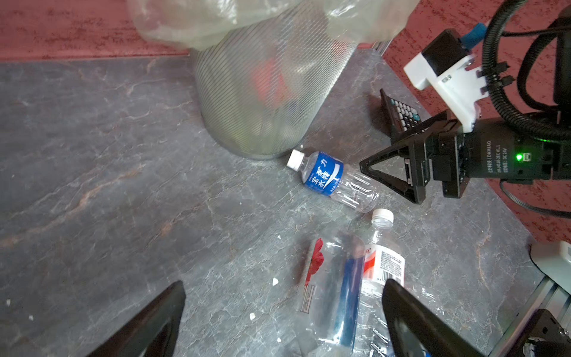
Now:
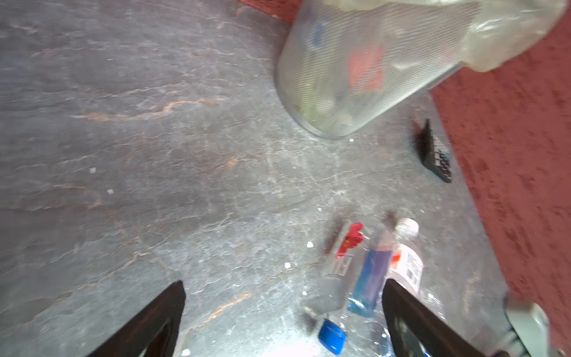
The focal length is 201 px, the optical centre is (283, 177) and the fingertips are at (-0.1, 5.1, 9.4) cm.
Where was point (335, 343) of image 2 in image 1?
out of view
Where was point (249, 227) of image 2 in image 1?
[198, 291]
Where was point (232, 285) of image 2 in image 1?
out of view
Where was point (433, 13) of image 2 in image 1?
[288, 18]
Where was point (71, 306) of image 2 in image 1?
out of view
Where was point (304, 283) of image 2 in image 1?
[276, 329]
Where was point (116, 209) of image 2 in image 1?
[40, 334]
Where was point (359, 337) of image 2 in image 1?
out of view
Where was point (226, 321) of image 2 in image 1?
out of view
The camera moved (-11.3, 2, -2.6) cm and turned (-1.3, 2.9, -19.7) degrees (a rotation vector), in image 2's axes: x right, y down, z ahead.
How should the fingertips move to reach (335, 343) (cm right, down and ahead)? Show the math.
Same point in image 1: out of view, so can't triangulate
Depth ≈ 23.6 cm
Right of the camera ≈ 6.1 cm
Down from the camera ≈ 18.3 cm
Offset = (right, down, depth) - fingertips = (6.1, 18.3, 23.6) - (-0.1, 5.1, 9.4) = (6.2, 13.2, 14.2) cm
Between the fingers? no
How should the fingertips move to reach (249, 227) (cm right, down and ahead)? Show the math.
Same point in image 1: (198, 291)
Lens distortion: small
Without the rotation = (198, 291) rotated by (1.3, -2.9, 19.7) degrees = (153, 251)
Shift in x = 153 - 249 = -96 px
Pixels from centre = 153 - 283 = -130 px
Depth = (focal length * move right - pixels from centre * move ahead) / shift = (201 * (-11.3) - (-130) * (-2.6)) / (-96) = (-2271.3 - 338) / (-96) = -2609.3 / (-96) = 27.2 cm
Right of the camera ≈ -4.6 cm
Down from the camera ≈ 6.3 cm
Offset = (right, down, depth) - fingertips = (-4.6, 6.3, 27.2) - (-0.1, 5.1, 9.4) = (-4.5, 1.2, 17.8) cm
Between the fingers? no
